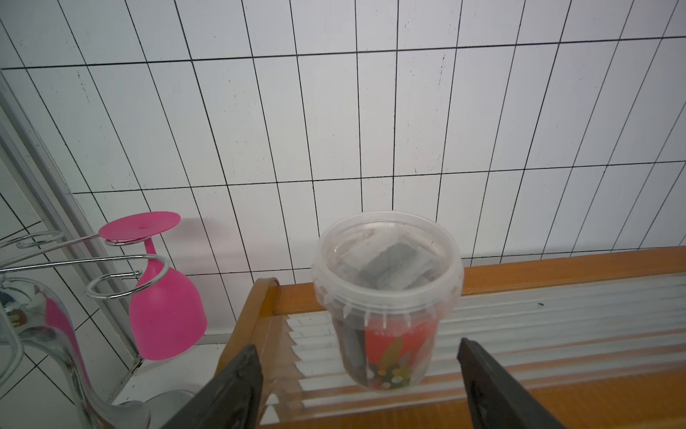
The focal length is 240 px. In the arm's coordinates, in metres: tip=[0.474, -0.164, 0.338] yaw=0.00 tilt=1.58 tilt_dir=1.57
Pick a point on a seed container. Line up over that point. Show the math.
Seed container: pixel (388, 296)
Where the gripper would land: (355, 352)
Error right in the image ≈ 0.013 m
Error up in the image ≈ 0.004 m
Image right, in the arm's axes = (cos(yaw), sin(yaw)) = (cos(0.00), sin(0.00)) = (1.000, 0.000)
Image up, in the arm's axes = (-sin(yaw), cos(yaw)) = (0.000, 1.000)
Move = error right × image right + error up × image up = 0.013 × (1.000, 0.000) + 0.004 × (0.000, 1.000) = (0.013, 0.004) m
Goal = tip + move = (0.474, -0.164) + (0.013, 0.004) = (0.487, -0.160) m
Length of the move = √(0.013² + 0.004²) = 0.014 m
Lined up to begin with (within 0.02 m)? 0.014 < 0.02, so yes
